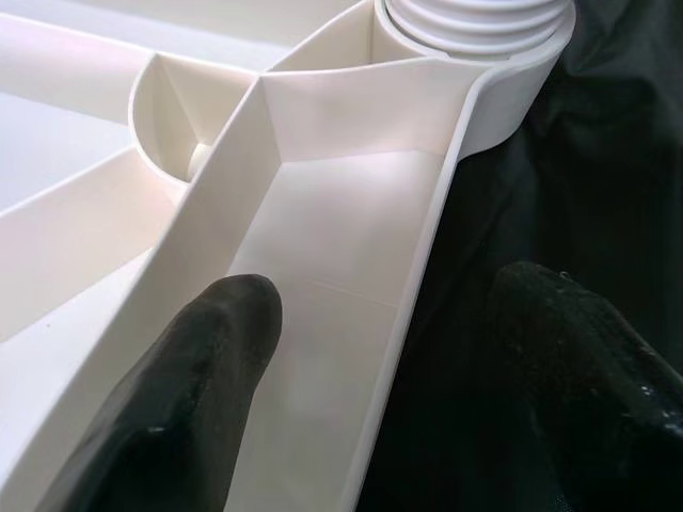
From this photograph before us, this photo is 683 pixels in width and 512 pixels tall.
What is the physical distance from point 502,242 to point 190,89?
4.89 inches

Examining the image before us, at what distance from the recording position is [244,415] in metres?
0.081

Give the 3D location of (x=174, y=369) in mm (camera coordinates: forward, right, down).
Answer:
(60, -24, 16)

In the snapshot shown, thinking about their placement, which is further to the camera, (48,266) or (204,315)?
(48,266)

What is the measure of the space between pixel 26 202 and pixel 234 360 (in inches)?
3.50

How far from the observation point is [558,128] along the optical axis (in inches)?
6.93

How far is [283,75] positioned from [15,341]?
0.382 feet

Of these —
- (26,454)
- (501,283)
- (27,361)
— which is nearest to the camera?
(26,454)

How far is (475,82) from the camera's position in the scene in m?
0.128

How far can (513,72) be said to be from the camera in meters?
0.132

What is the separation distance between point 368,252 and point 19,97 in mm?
171

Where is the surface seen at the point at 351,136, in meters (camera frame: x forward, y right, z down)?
(0.157, 0.003, -0.043)

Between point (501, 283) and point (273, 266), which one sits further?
point (273, 266)

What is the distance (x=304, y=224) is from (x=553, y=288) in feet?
0.300

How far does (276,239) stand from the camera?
0.490 feet

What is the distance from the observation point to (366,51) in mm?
169

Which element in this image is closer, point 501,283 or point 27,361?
point 501,283

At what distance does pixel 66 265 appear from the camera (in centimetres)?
13.4

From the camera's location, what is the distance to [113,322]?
0.084 metres

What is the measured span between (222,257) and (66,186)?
0.156 ft

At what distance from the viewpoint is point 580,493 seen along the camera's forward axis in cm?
6.4

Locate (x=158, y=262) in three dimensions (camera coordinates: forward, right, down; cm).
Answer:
(9.6, -4.1, 0.1)

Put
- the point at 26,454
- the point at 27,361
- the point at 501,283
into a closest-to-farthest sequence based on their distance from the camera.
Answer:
the point at 26,454 → the point at 501,283 → the point at 27,361
